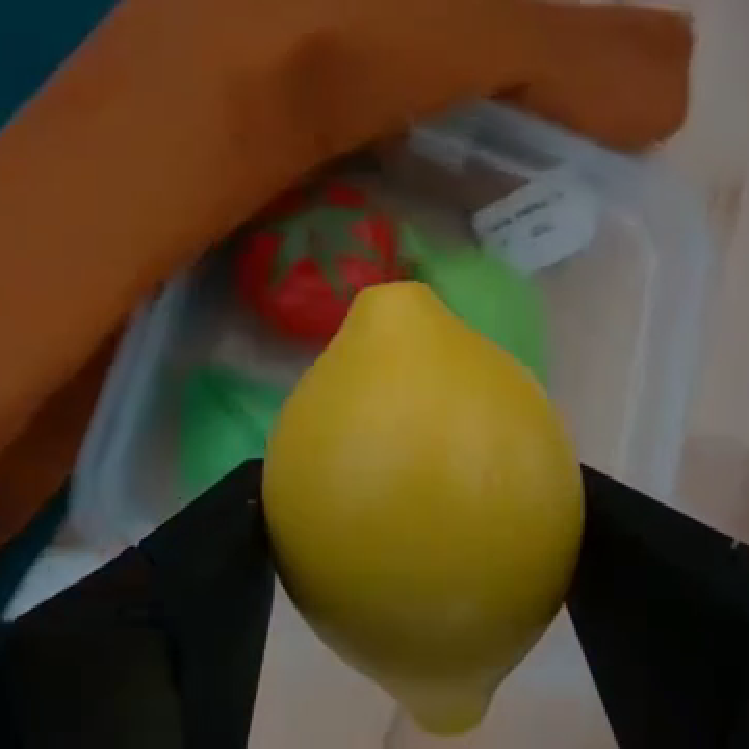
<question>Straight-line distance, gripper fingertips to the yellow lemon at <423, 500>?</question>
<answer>32 mm</answer>
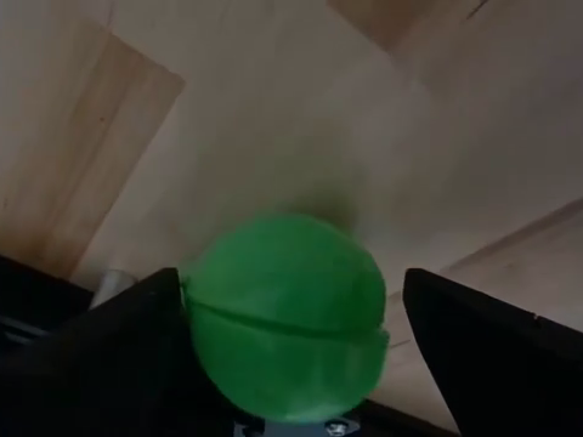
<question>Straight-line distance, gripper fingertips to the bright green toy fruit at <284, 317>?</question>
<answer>31 mm</answer>
